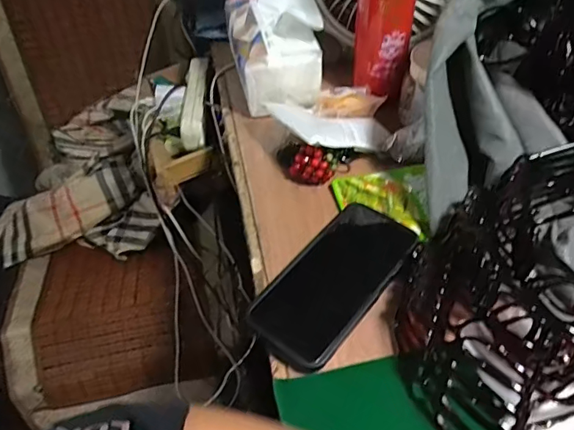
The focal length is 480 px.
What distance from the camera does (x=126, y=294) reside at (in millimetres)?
882

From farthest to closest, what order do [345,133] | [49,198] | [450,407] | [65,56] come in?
[65,56] → [49,198] → [345,133] → [450,407]

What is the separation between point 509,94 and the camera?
1.515ft

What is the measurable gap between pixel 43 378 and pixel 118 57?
2.265ft

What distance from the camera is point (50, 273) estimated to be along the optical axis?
3.067 ft

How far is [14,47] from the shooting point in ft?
3.629

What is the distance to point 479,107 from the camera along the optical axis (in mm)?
453

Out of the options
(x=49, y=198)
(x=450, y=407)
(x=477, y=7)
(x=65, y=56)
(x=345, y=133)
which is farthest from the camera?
(x=65, y=56)

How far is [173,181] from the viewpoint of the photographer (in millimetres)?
706

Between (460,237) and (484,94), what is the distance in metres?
0.149

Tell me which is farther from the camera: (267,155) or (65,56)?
(65,56)

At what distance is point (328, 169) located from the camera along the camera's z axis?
0.502m

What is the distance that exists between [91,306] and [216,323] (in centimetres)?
22.5

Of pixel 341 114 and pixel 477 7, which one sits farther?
pixel 341 114

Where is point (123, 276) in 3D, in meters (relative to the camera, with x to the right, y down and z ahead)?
(-0.314, 0.119, 0.932)

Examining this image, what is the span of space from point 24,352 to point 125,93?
55.8 centimetres

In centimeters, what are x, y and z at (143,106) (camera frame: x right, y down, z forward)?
(-23.1, -17.4, 77.8)

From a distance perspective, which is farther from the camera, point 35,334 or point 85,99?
point 85,99

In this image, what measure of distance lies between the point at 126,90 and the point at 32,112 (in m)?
0.238

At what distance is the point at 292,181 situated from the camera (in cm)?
51.9

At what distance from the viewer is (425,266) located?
413mm

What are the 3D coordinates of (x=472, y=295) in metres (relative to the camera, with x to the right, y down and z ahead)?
(0.146, 0.064, 0.380)

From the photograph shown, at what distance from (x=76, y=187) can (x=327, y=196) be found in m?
0.649
